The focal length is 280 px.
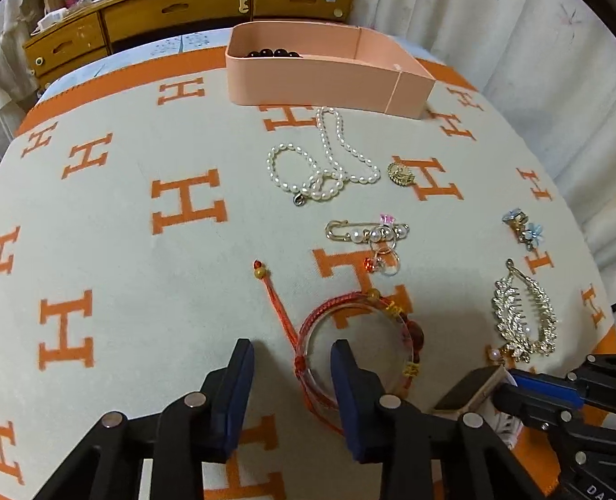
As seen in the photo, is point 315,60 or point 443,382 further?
point 315,60

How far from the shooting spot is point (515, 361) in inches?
5.28

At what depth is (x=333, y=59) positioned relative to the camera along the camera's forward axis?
0.919ft

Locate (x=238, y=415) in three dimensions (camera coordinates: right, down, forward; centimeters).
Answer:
(-2.2, 5.3, 7.7)

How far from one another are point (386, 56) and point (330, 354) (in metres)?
0.316

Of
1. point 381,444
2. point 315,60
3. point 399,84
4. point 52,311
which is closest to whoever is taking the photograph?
point 381,444

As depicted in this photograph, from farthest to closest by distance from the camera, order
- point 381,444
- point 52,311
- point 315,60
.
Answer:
1. point 315,60
2. point 52,311
3. point 381,444

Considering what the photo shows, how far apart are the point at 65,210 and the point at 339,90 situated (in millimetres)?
233

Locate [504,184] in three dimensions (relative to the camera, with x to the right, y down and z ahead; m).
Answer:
(0.192, -0.068, 0.219)

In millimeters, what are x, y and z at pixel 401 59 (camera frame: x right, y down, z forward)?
(101, -205, 237)

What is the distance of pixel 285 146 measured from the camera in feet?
0.612

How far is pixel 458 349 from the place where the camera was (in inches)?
5.33

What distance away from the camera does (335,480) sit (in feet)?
0.318

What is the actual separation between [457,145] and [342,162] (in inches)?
5.22

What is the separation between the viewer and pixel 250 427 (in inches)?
4.14

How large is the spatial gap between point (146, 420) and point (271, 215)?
12.3 cm

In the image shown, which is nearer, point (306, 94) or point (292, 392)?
point (292, 392)

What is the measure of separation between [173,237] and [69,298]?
7.6cm

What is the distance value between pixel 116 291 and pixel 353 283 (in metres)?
0.129

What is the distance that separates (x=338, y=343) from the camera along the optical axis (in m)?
0.116

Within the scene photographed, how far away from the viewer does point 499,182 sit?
8.56 inches

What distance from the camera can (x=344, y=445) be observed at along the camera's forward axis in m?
0.106

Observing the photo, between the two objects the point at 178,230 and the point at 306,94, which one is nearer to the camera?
the point at 178,230
